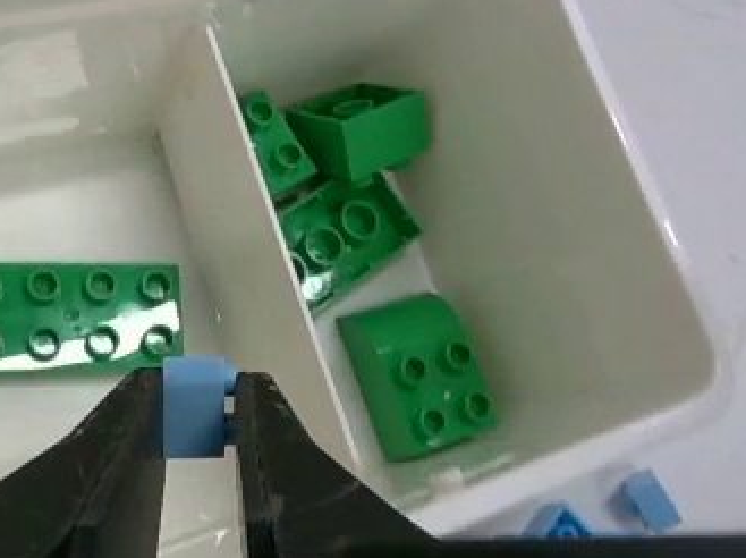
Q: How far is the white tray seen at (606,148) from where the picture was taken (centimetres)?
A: roughly 22.3 cm
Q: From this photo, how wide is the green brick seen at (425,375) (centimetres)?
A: roughly 3.7 cm
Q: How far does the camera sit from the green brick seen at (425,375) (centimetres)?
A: roughly 26.1 cm
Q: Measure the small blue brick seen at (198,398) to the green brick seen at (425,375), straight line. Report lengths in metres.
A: roughly 0.128 m
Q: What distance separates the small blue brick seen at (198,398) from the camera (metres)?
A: roughly 0.148 m
